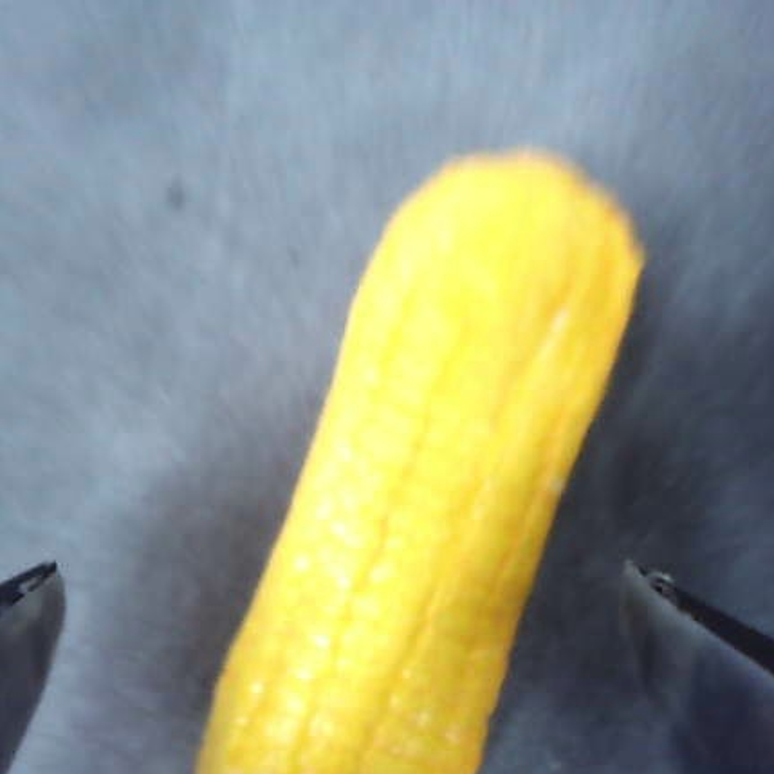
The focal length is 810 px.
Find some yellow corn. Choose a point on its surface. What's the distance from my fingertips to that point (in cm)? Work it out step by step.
Where the fingertips would meet: at (358, 587), depth ≈ 13.4 cm
Yellow corn: at (363, 677), depth ≈ 10.6 cm
Forward = object depth - fingertip depth = 10.6 - 13.4 = -2.8 cm
Right of the fingertips ≈ 0.1 cm
Down from the fingertips ≈ 0.6 cm
Distance = √(forward² + right² + down²) = √((-2.8)² + 0.1² + 0.6²) = 2.9 cm
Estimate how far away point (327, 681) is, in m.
0.106
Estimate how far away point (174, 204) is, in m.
0.161
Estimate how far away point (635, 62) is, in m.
0.158
